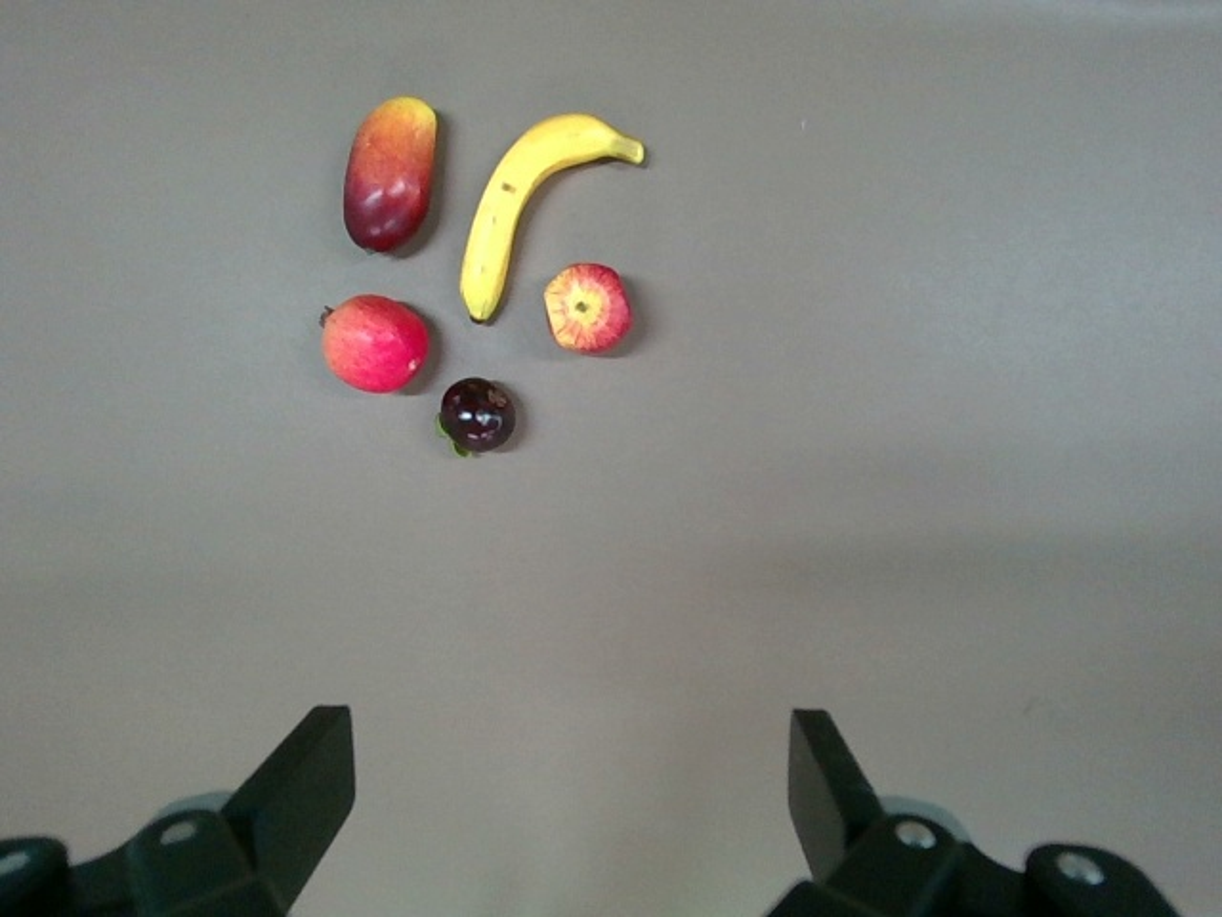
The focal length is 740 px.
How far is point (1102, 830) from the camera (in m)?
0.65
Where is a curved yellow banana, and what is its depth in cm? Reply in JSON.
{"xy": [520, 199], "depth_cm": 57.7}
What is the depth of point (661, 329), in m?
0.62
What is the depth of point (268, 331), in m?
0.64
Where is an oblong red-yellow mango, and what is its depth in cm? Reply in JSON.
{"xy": [388, 172], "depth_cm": 56.2}
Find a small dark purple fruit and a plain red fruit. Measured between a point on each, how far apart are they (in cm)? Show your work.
Small dark purple fruit: at (476, 415), depth ≈ 58.2 cm
Plain red fruit: at (377, 342), depth ≈ 56.6 cm
Difference across the image ≈ 9.2 cm
Depth difference = 58.2 - 56.6 = 1.6 cm
Straight-line distance = √(difference across the image² + depth difference²) = √(9.2² + 1.6²) = 9.3 cm
